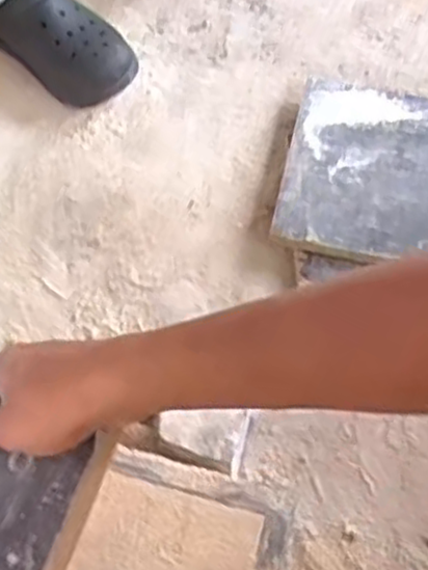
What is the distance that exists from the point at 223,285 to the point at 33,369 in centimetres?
38.5

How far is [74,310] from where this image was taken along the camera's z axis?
0.790 meters

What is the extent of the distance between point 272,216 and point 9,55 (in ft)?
1.303

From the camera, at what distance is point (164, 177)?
33.99 inches

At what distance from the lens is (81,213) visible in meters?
0.843

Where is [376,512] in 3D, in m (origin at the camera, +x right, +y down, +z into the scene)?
(0.141, 0.197, 0.683)

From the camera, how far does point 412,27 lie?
3.300ft

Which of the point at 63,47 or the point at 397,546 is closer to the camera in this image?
the point at 397,546

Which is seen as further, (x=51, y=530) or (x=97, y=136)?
(x=97, y=136)

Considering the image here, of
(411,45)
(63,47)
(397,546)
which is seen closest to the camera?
(397,546)

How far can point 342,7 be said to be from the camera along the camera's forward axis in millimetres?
1024

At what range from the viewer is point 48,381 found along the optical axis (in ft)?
1.380

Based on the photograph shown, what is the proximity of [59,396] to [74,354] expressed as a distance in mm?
23

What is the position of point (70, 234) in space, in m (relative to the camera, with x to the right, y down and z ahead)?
(-0.155, -0.055, 0.833)

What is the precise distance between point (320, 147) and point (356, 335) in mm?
541

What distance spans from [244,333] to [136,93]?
2.037 feet

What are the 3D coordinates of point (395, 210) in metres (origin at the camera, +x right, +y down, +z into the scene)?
(0.192, -0.080, 0.817)

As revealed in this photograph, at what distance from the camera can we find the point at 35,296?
80.0 cm

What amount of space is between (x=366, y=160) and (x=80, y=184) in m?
0.318

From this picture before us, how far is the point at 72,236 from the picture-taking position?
2.729 ft

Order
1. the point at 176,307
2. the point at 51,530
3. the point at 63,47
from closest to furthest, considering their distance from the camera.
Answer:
the point at 51,530 → the point at 176,307 → the point at 63,47

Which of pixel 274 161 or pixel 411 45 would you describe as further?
pixel 411 45

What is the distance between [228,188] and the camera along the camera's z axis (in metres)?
0.866
